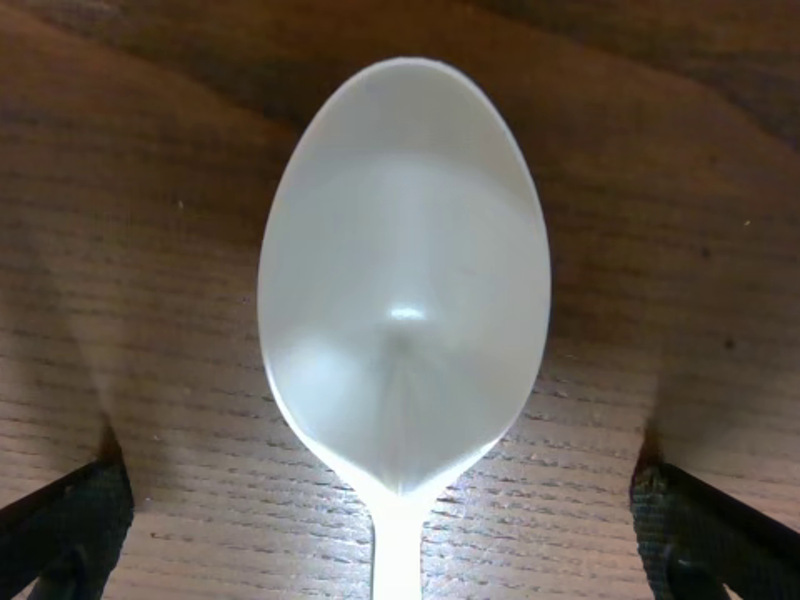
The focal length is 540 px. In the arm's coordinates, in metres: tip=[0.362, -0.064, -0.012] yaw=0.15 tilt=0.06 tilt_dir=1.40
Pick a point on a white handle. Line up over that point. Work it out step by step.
White handle: at (397, 532)
Spot straight below the gripper: (369, 492)
Gap right in the image ≈ 0.005 m
Gap up in the image ≈ -0.008 m
Image right, in the arm's axes = (cos(yaw), sin(yaw)) = (cos(0.15), sin(0.15)) = (0.989, 0.149)
Image up, in the arm's axes = (-sin(yaw), cos(yaw)) = (-0.149, 0.989)
Move = gap right × image right + gap up × image up = 0.005 × (0.989, 0.149) + (-0.008) × (-0.149, 0.989) = (0.006, -0.007) m
New position = tip + move = (0.362, -0.064) + (0.006, -0.007) = (0.368, -0.071) m
Length of the move = √(0.006² + (-0.007)²) = 0.009 m
Already lined up (within 0.02 m)? 0.009 < 0.02, so yes
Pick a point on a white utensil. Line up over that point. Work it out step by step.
White utensil: at (405, 269)
Spot straight below the gripper: (369, 492)
Gap right in the image ≈ 0.004 m
Gap up in the image ≈ 0.045 m
Image right, in the arm's axes = (cos(yaw), sin(yaw)) = (cos(0.15), sin(0.15)) = (0.989, 0.149)
Image up, in the arm's axes = (-sin(yaw), cos(yaw)) = (-0.149, 0.989)
Move = gap right × image right + gap up × image up = 0.004 × (0.989, 0.149) + 0.045 × (-0.149, 0.989) = (-0.003, 0.045) m
New position = tip + move = (0.362, -0.064) + (-0.003, 0.045) = (0.359, -0.019) m
Length of the move = √((-0.003)² + 0.045²) = 0.045 m
Already lined up (within 0.02 m)? 0.045 ≥ 0.02, so no
